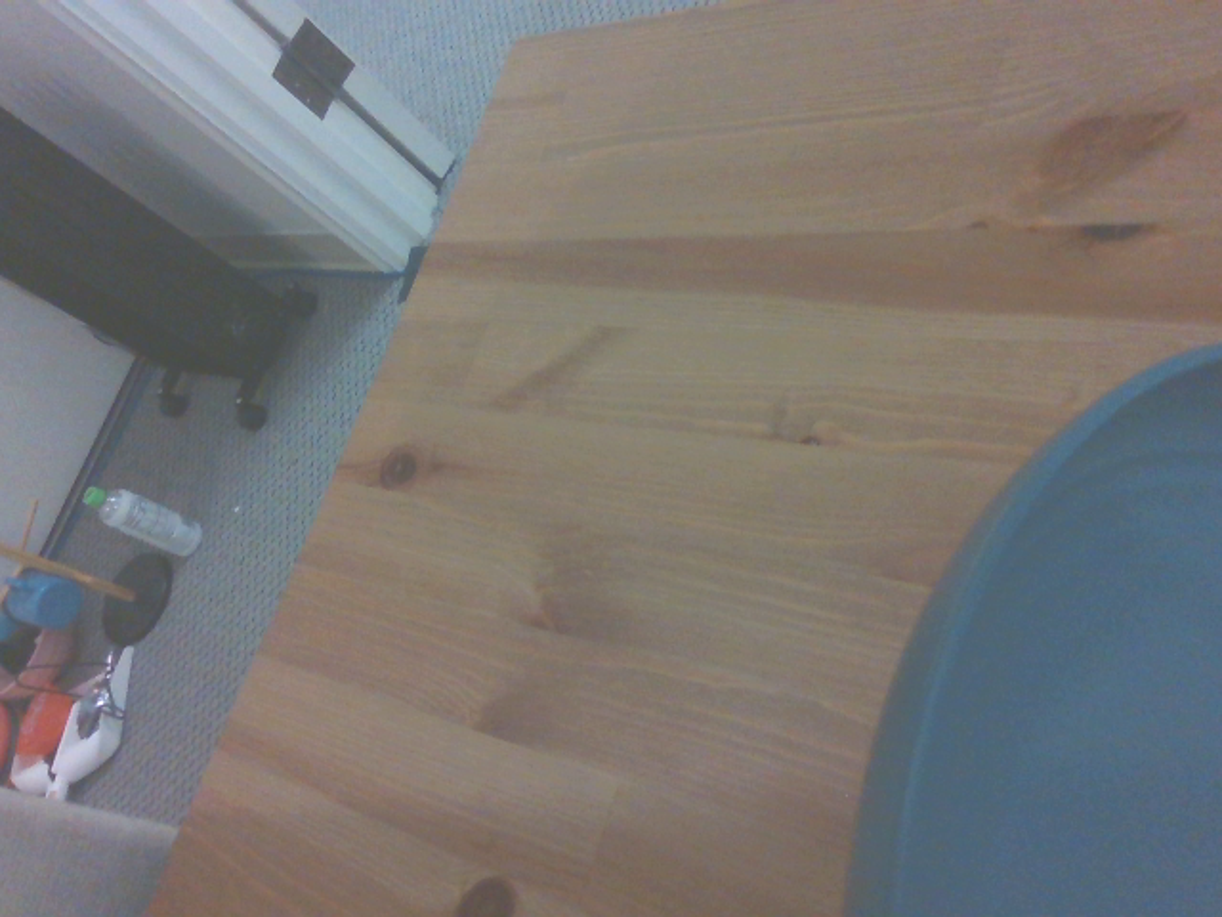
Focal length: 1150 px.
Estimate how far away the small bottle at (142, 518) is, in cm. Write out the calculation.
Actual span ≈ 20.2 cm
Opposite edges: (87, 493), (198, 544)
Apparent span = sqrt((198 - 87)^2 + (544 - 493)^2) = 122 px
Depth = focal length * actual span / apparent span = 1150 * 20.2 / 122 = 190.4 cm
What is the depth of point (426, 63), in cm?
231.0
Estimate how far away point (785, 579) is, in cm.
42.7
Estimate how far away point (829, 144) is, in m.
0.506
